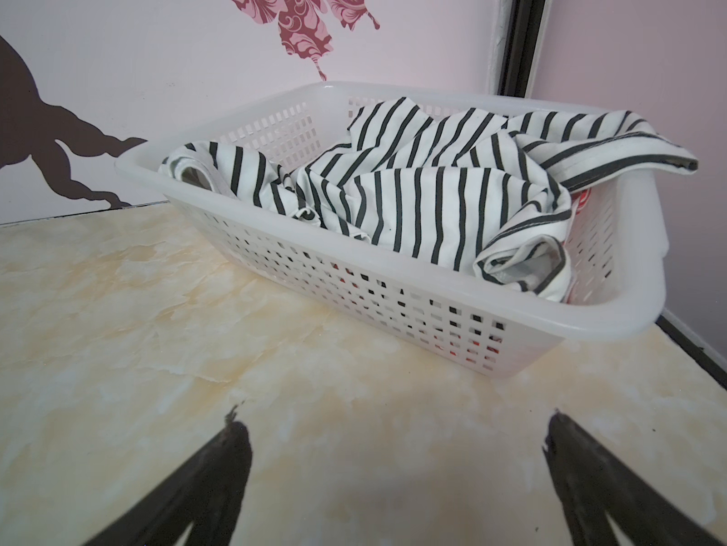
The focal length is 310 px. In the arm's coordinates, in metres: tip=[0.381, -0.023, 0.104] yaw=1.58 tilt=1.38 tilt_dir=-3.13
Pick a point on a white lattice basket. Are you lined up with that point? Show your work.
White lattice basket: pixel (305, 264)
Spot straight below the gripper: (404, 528)
Error right in the picture ≈ -0.060 m
Error up in the picture ≈ 0.113 m
Picture right, in the arm's axes = (cos(yaw), sin(yaw)) = (cos(1.58), sin(1.58)) = (-0.009, 1.000)
Picture up, in the arm's axes = (-sin(yaw), cos(yaw)) = (-1.000, -0.009)
Move = error right · picture right + error up · picture up = -0.060 · (-0.009, 1.000) + 0.113 · (-1.000, -0.009) = (-0.112, -0.061) m
New position = tip + move = (0.381, -0.023) + (-0.112, -0.061) = (0.269, -0.084) m
Length of the move = √((-0.112)² + (-0.061)²) = 0.128 m
Lined up (within 0.02 m)? 0.128 ≥ 0.02, so no
